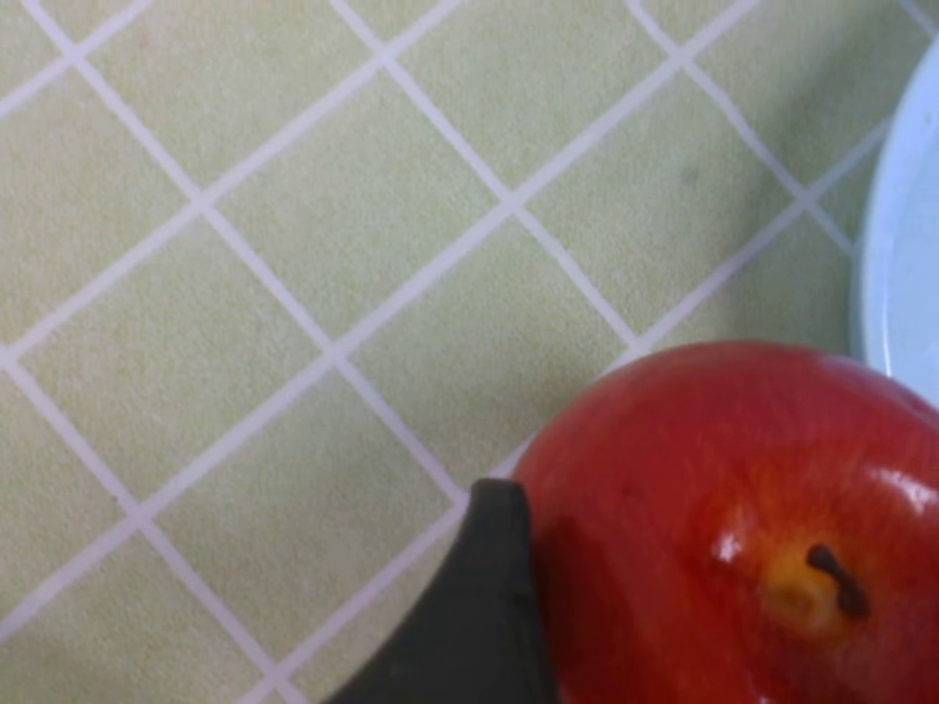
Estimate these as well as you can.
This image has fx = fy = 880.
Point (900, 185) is 1.6 cm above the table.
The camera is 18.0 cm above the table.
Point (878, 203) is 1.8 cm above the table.
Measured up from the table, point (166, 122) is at 0.0 cm.
